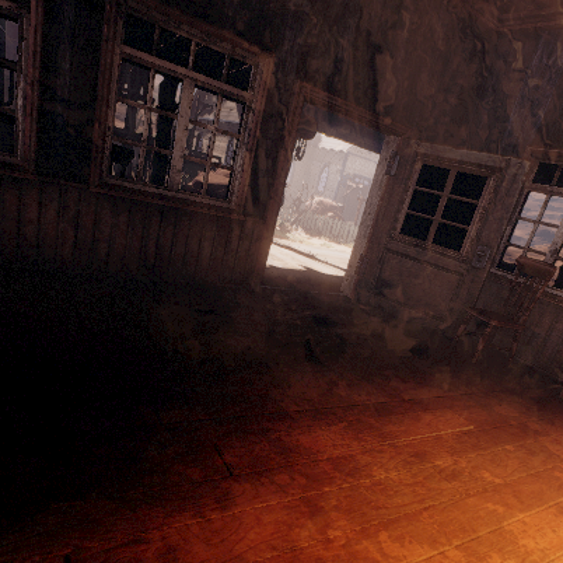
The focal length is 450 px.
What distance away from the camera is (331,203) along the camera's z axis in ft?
80.6

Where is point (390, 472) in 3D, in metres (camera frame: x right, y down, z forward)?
(0.61, 1.08, 2.37)

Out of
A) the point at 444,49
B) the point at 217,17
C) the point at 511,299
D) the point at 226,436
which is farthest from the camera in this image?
the point at 444,49

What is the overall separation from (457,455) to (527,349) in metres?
3.22

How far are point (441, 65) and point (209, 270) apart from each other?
13.0 ft

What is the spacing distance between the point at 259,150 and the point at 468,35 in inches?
129

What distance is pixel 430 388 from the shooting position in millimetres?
3765

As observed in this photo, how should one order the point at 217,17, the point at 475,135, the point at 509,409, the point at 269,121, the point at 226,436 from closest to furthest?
the point at 226,436 → the point at 509,409 → the point at 217,17 → the point at 269,121 → the point at 475,135

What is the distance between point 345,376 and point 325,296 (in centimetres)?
268

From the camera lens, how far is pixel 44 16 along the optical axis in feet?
12.6

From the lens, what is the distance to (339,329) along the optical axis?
15.8ft

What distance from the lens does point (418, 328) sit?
5728mm

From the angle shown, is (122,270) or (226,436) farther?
(122,270)

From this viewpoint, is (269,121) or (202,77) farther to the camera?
(269,121)

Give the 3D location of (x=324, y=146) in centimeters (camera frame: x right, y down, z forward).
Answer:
(319, -955, 3426)

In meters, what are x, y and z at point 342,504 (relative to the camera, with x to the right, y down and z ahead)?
(0.29, 1.07, 2.01)

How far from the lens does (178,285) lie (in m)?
4.97

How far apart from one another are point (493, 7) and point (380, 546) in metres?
6.62

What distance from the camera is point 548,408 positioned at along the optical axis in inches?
157

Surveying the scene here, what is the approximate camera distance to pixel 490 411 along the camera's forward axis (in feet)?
11.8

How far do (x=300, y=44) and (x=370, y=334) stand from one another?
123 inches

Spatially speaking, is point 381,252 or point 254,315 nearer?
point 254,315

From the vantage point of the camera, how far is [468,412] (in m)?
3.45
